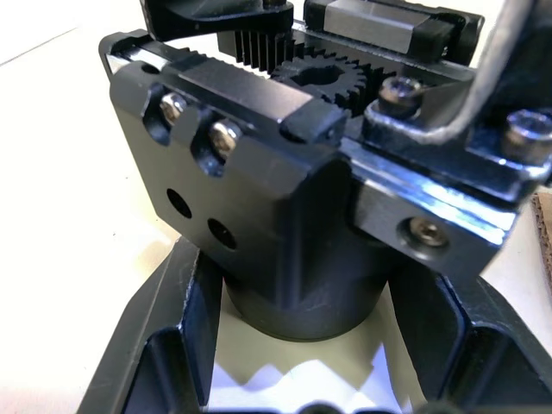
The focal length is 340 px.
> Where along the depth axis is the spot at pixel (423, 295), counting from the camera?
0.070 m.
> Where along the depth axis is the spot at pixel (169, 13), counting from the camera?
0.065 m.
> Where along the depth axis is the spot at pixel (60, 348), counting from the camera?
0.087 m.
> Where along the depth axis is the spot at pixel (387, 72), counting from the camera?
0.063 m.
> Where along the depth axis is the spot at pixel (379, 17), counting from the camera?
0.064 m.
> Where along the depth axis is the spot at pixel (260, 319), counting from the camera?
0.078 m.
